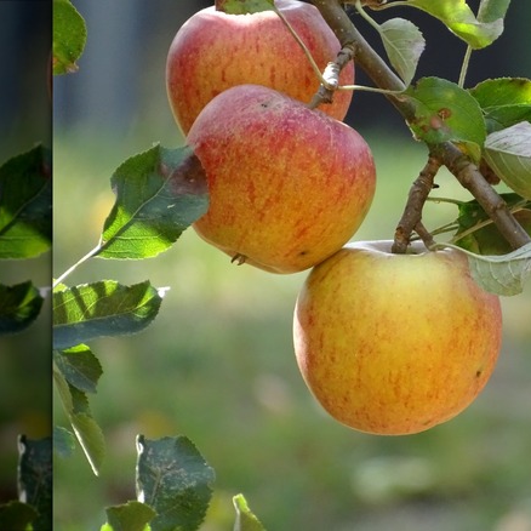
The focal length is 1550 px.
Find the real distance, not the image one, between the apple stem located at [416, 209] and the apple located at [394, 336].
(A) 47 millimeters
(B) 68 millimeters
(A) 47 millimeters

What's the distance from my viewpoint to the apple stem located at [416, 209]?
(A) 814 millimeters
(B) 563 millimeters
(B) 563 millimeters

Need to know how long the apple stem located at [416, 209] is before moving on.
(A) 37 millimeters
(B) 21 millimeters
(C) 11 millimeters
(A) 37 millimeters

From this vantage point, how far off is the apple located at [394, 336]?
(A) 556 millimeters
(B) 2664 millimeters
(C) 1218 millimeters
(A) 556 millimeters

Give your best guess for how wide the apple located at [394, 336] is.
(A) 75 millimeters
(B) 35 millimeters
(A) 75 millimeters

